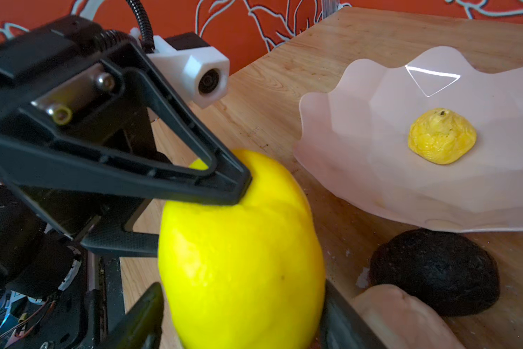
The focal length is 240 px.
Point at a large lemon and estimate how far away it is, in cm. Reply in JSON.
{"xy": [242, 269], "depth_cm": 7.5}
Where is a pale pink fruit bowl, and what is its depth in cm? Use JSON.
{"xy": [513, 184], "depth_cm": 21.0}
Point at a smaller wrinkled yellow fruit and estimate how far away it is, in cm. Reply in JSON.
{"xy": [443, 135], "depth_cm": 24.3}
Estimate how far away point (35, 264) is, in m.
0.282
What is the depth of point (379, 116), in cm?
33.7
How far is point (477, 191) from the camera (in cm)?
22.4
